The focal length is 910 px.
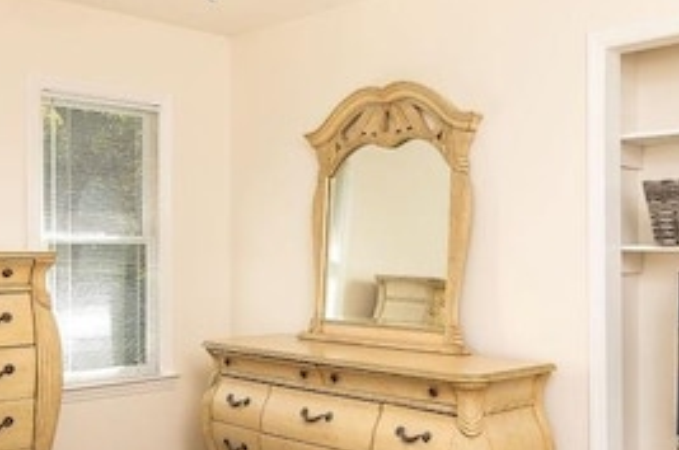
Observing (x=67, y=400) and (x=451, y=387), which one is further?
(x=67, y=400)

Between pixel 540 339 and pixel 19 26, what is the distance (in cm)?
256

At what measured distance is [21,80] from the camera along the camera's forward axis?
4004 mm

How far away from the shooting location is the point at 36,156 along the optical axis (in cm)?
402

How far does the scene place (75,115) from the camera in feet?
13.8

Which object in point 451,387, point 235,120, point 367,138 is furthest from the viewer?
point 235,120

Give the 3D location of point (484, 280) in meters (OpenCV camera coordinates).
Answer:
(0.58, 0.22, 3.59)

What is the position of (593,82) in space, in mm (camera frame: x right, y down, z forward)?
(912, -508, 3211)

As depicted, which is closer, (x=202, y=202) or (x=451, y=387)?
(x=451, y=387)

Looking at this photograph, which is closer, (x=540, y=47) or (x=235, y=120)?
(x=540, y=47)

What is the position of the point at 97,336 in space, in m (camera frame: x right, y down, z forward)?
(-1.12, 0.52, 4.26)

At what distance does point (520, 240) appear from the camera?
3469mm

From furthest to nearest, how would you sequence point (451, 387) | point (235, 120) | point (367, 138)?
point (235, 120), point (367, 138), point (451, 387)

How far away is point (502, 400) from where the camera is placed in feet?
10.4

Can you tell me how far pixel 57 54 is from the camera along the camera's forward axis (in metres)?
4.11

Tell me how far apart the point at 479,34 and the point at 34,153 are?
77.5 inches

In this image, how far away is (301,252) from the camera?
437 centimetres

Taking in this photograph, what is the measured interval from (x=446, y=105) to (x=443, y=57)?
0.23 meters

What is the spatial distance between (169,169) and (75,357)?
39.3 inches

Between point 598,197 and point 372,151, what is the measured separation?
1159 millimetres

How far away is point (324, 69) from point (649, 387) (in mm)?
2041

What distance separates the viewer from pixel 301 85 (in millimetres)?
4379

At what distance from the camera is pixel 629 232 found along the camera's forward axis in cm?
332
